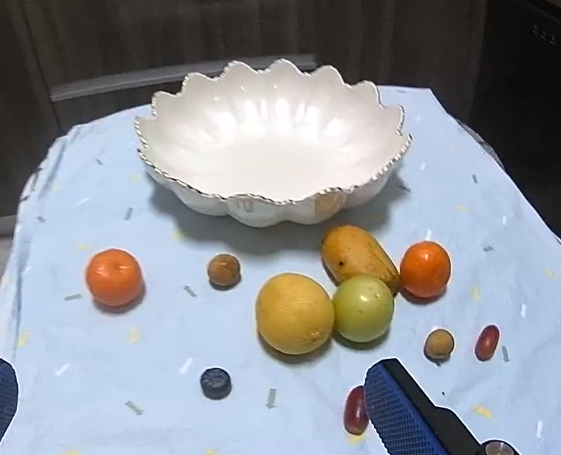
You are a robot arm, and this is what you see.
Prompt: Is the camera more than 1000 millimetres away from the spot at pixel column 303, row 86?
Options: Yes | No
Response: No

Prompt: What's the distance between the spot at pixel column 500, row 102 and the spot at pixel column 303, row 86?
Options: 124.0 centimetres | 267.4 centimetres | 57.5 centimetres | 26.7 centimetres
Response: 57.5 centimetres

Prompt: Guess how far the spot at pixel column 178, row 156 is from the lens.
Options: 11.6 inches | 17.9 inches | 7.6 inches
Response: 17.9 inches

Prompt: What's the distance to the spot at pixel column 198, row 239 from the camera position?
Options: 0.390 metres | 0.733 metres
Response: 0.390 metres

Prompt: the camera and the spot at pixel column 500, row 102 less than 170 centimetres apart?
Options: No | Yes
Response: Yes

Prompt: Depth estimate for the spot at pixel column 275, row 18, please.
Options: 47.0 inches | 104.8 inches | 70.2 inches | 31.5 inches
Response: 31.5 inches

